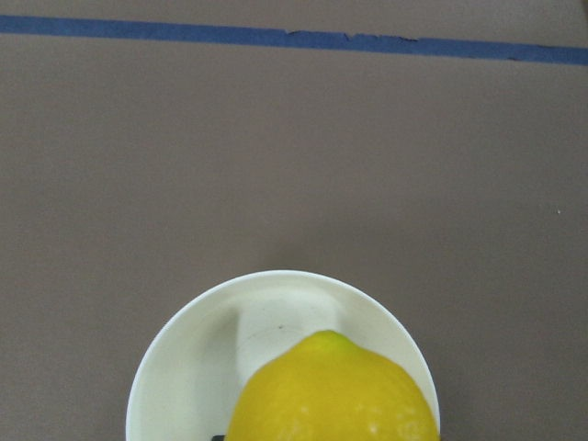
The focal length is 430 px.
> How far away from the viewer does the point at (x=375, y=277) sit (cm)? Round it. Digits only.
21
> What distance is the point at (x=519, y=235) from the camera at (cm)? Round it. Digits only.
22
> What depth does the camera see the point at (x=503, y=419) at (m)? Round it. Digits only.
0.21
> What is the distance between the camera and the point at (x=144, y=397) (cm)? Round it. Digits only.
17
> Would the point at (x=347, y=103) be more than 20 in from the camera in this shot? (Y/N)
N
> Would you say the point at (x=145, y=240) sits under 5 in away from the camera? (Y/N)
N
